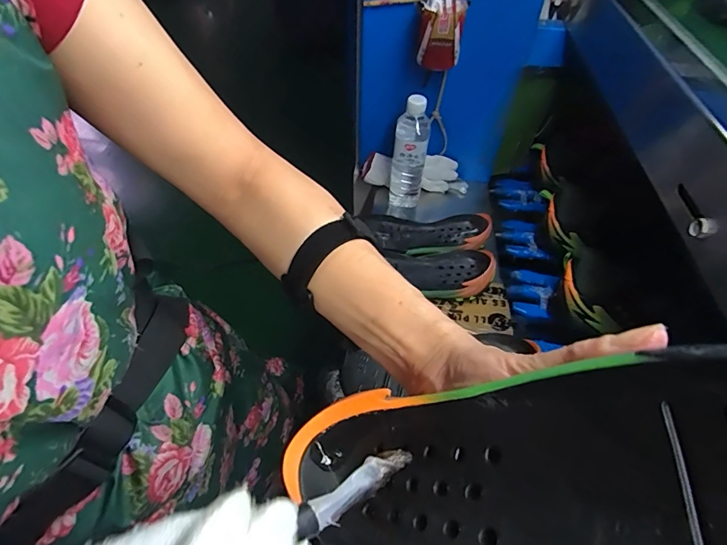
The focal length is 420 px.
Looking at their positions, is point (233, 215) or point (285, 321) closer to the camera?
point (233, 215)

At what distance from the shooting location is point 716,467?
132mm

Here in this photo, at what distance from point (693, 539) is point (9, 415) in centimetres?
23.9

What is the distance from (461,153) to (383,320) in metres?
0.723

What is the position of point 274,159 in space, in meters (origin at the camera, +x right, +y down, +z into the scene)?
(-0.071, -0.091, 0.340)

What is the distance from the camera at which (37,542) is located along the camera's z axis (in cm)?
24.6

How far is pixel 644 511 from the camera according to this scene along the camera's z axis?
141 millimetres

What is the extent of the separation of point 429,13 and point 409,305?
0.539 meters

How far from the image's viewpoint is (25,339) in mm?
164

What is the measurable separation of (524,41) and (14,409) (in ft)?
2.652

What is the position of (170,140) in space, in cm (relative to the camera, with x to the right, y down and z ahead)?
(-12.1, -8.3, 26.5)

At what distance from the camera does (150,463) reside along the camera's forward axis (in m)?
0.279

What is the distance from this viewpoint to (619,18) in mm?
521

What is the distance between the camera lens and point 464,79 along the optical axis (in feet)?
2.641

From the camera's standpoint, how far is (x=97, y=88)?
0.736 ft

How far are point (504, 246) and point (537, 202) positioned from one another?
16.1 centimetres

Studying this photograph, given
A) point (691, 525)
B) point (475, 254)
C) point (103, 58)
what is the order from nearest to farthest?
point (691, 525), point (103, 58), point (475, 254)

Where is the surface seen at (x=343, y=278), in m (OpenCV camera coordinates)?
(-0.013, 0.004, 0.284)

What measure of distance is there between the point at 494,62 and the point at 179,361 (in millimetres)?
720

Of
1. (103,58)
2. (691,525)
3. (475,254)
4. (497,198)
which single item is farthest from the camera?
(497,198)

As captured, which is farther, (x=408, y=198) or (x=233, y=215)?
(x=408, y=198)

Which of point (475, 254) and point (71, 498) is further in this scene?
point (475, 254)

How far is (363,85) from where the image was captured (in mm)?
810
